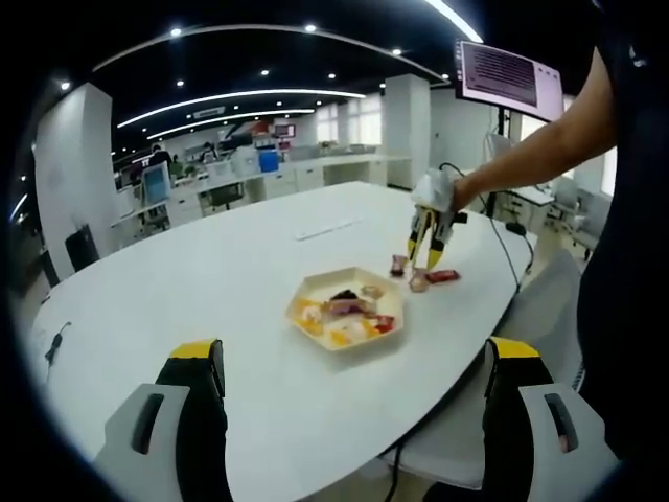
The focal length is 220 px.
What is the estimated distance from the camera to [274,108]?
549.6 centimetres

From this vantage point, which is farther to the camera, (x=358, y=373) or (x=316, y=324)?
(x=316, y=324)

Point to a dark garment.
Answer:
(622, 272)

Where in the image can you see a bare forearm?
(544, 146)

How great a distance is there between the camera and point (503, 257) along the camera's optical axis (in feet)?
1.825

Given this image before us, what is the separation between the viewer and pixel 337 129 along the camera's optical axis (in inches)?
229.43

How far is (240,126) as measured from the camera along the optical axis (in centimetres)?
541.4

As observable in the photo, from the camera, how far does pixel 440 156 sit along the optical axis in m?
4.595

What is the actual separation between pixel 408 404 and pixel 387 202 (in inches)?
36.67

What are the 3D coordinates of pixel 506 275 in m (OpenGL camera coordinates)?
(0.415, -0.071, -0.476)

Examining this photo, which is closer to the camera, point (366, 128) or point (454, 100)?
point (454, 100)

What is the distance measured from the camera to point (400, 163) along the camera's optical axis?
4.366 metres

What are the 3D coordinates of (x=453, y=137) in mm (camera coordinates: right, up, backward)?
(2339, 2516, -4157)

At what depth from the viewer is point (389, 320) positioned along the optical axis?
0.363 m

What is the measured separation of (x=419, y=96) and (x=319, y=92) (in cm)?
272.8

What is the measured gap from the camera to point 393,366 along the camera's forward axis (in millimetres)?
296

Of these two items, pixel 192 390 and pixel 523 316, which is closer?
pixel 192 390

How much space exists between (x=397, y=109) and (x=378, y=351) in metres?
4.904

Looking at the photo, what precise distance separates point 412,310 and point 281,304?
26.1 cm
